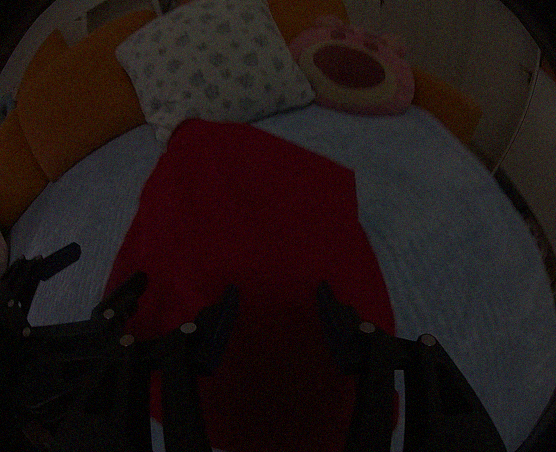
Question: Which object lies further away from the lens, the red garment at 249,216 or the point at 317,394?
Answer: The red garment at 249,216

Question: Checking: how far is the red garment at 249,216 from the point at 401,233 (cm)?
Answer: 18.5 cm

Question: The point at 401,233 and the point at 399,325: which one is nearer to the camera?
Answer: The point at 399,325

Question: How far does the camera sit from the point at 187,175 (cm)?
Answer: 18.9 cm

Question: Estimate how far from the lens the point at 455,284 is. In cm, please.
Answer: 18.4 cm

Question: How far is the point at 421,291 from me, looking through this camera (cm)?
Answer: 19.0 cm

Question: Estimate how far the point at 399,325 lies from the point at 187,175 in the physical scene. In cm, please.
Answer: 25.6 cm

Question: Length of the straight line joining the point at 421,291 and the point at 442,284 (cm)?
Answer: 3.2 cm

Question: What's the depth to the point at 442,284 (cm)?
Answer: 18.8 cm

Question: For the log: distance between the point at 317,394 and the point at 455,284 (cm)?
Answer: 21.0 cm

